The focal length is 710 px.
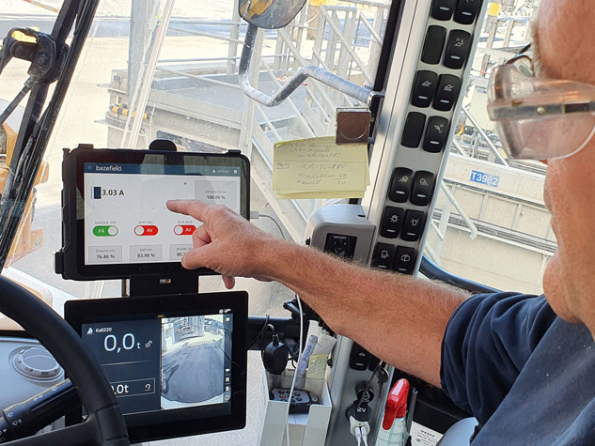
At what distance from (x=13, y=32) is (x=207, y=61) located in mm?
459

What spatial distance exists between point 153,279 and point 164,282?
0.02 m

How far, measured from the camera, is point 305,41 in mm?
1567

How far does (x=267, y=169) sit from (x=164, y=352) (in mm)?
451

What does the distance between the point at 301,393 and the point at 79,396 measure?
2.55ft

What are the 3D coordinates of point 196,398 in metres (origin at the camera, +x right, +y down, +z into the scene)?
(-0.20, 0.35, 1.39)

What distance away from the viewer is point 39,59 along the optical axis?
3.80 ft

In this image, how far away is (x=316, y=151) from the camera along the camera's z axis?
150 cm

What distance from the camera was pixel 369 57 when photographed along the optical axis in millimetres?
1598

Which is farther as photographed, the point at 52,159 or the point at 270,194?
the point at 270,194

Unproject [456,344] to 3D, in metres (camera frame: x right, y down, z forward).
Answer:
(0.26, 0.20, 1.16)

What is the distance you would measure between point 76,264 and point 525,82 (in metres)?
0.87

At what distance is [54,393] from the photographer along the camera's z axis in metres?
1.14

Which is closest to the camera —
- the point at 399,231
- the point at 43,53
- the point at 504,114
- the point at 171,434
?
the point at 504,114

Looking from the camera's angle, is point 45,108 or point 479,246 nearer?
point 45,108

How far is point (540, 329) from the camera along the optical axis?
1013 mm

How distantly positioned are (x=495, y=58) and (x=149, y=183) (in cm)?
79

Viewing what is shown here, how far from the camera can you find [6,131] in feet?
3.96

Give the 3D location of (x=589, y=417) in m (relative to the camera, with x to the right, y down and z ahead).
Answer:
(0.31, 0.21, 0.75)

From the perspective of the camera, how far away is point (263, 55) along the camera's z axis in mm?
1568

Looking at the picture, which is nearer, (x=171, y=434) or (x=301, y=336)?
(x=171, y=434)

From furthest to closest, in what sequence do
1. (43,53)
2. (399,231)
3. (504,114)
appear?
(399,231)
(43,53)
(504,114)

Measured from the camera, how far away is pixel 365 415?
1.79 m
